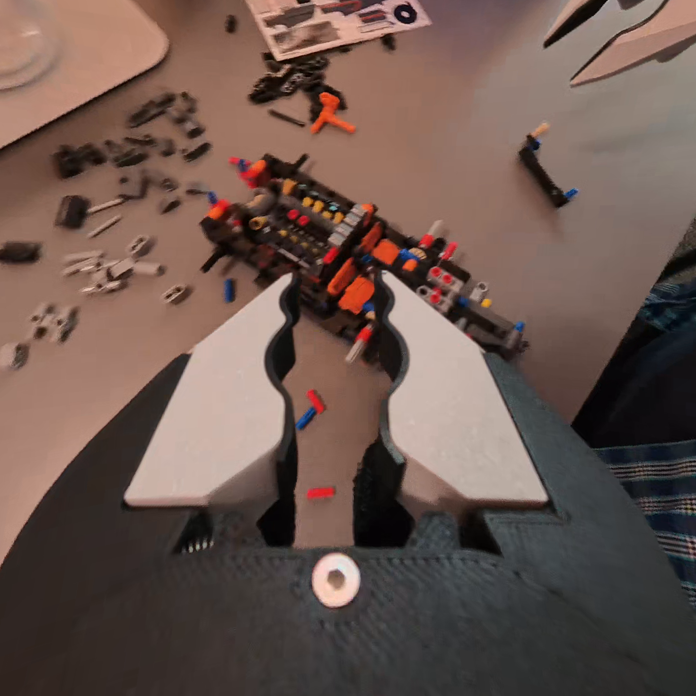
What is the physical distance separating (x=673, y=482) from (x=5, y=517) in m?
0.376

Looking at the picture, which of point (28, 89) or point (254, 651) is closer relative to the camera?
point (254, 651)

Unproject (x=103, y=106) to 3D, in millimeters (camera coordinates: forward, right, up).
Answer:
(287, -200, 198)

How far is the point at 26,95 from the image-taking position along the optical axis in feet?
0.920

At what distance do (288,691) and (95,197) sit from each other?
0.327 meters

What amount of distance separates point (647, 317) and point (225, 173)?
0.338m

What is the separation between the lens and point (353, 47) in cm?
31.5

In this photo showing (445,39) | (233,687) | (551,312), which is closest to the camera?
(233,687)

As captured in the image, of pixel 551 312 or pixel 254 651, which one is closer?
pixel 254 651

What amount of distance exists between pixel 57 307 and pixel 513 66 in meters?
0.414

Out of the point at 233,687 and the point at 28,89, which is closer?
the point at 233,687

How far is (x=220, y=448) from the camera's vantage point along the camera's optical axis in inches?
2.82

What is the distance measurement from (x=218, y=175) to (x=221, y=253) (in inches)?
3.06

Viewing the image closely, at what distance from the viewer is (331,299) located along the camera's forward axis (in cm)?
23.6

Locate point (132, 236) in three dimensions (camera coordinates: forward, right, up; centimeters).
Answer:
(26.4, -15.6, 8.2)

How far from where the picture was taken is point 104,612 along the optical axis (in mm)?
49

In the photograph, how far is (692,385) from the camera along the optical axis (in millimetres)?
236

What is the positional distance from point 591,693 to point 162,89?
39.8cm

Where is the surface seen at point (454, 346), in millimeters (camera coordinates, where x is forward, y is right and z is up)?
(97, 26, 1)

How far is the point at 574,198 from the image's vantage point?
0.292 m

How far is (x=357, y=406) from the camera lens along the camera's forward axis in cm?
24.8

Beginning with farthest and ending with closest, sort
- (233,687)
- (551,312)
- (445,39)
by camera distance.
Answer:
(445,39)
(551,312)
(233,687)

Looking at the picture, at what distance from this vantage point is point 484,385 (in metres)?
0.086
